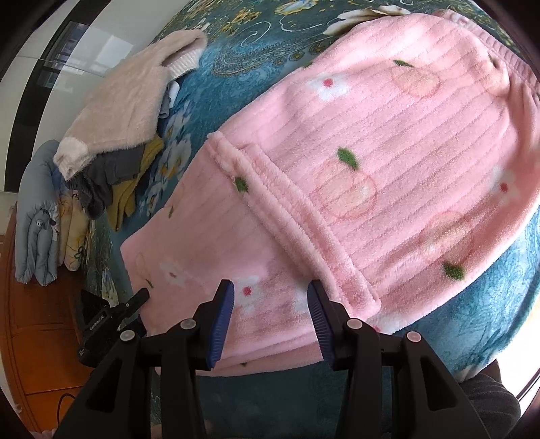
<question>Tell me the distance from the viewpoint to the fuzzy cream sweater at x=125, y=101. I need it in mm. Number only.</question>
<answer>235</answer>
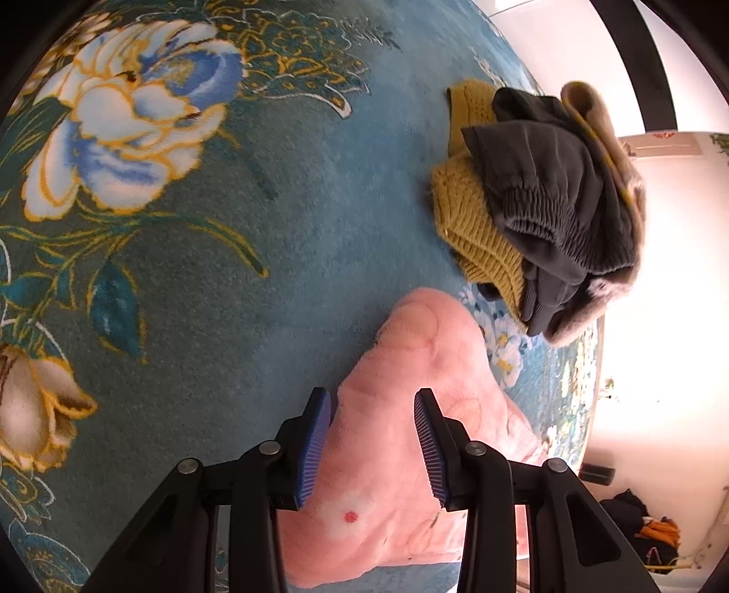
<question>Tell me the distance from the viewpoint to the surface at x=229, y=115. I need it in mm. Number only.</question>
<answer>140</answer>
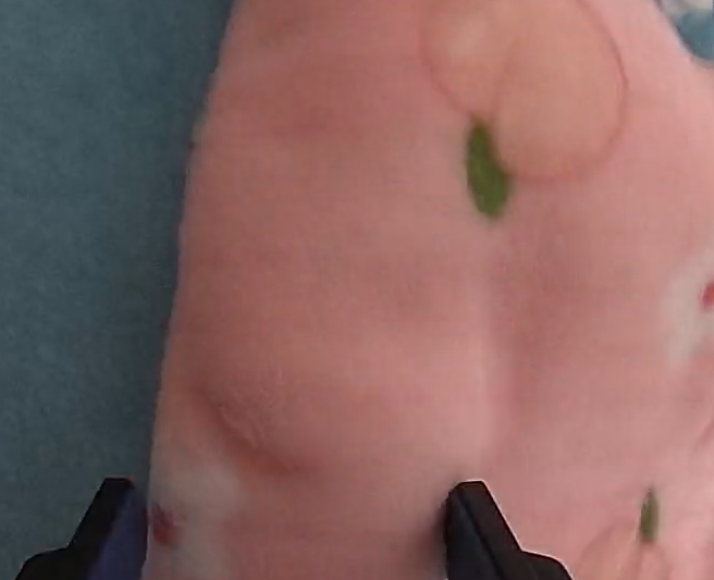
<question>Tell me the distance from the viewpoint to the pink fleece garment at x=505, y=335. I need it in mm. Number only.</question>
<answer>122</answer>
